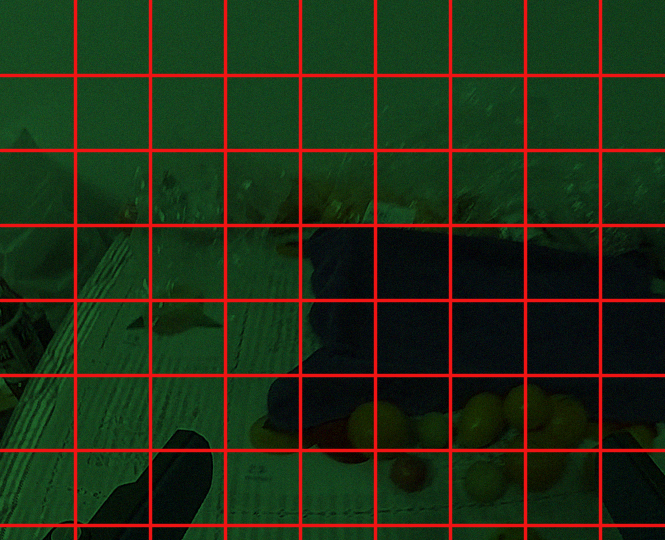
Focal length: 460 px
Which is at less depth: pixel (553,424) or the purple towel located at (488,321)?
pixel (553,424)
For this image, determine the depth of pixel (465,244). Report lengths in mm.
477 millimeters
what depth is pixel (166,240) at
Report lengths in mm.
432 millimeters
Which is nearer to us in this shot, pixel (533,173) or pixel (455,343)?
pixel (455,343)
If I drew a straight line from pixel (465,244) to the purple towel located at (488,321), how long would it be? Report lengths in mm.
101 millimeters
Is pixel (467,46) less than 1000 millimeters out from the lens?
yes
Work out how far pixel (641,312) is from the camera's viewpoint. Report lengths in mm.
398 millimeters
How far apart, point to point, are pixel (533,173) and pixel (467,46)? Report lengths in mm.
183 millimeters
